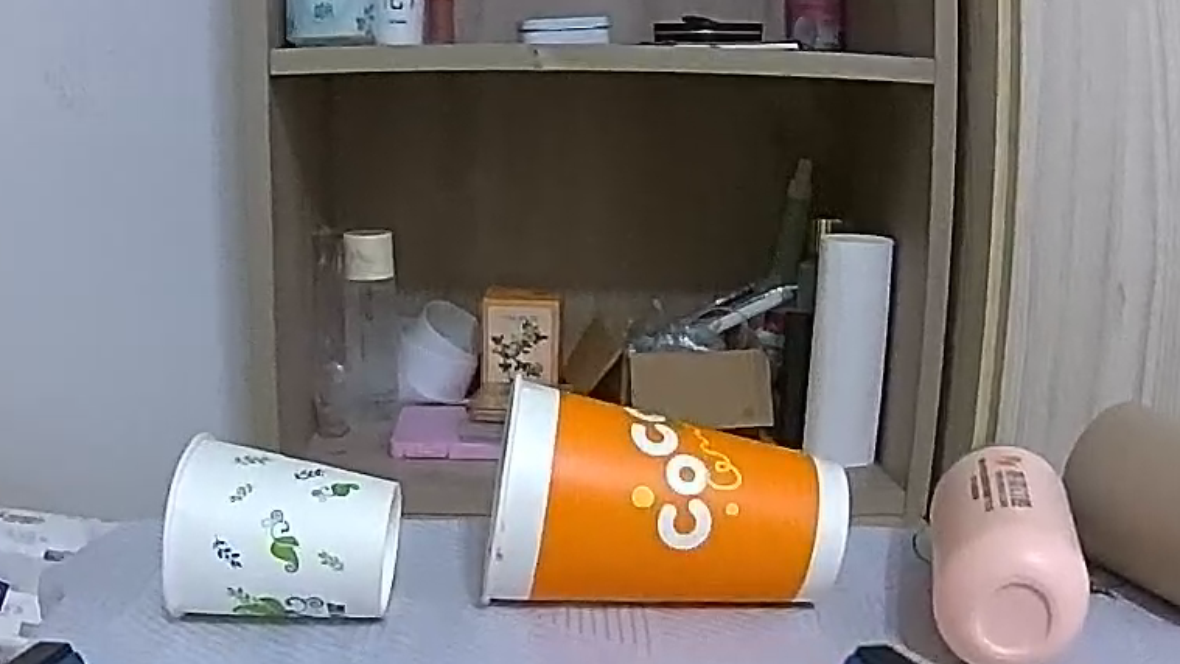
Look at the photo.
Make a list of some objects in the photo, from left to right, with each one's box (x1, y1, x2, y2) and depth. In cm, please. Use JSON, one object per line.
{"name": "white paper cup", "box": [162, 435, 403, 620], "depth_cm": 40.9}
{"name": "white paper cup", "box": [398, 300, 477, 404], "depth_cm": 97.8}
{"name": "orange paper cup", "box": [484, 379, 852, 605], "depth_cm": 41.8}
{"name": "white cylindrical roll", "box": [804, 233, 894, 468], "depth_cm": 82.1}

